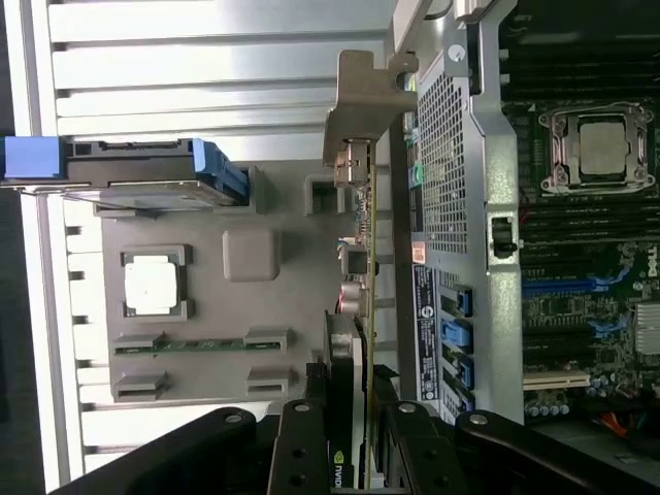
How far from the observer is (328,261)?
36.2cm

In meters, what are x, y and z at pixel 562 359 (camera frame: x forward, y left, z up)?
(0.355, -0.206, -0.095)

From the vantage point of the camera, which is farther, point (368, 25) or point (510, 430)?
point (368, 25)

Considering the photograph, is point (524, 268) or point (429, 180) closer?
point (429, 180)

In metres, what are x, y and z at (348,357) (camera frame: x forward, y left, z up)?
(0.137, -0.006, -0.035)

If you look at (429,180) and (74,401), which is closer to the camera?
(429,180)

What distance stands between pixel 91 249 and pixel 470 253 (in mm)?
322

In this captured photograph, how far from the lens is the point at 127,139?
0.358 metres

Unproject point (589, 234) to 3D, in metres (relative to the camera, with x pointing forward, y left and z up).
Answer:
(0.351, -0.227, 0.015)

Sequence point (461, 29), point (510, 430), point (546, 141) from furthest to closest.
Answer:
point (546, 141) > point (461, 29) > point (510, 430)

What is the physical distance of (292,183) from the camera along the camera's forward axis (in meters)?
0.358

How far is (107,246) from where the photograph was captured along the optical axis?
351 mm

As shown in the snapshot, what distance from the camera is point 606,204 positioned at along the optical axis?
349mm

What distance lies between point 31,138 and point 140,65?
201 millimetres

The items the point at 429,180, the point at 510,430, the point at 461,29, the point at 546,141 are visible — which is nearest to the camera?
the point at 510,430

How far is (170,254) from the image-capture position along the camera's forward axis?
13.42 inches

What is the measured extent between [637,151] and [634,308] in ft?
0.451

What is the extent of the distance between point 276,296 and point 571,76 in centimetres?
31.7

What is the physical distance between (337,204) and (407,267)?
0.084 metres

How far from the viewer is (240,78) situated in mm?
358

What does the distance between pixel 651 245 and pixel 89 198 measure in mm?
446

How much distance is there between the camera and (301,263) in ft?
1.188

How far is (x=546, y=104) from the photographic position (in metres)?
0.345
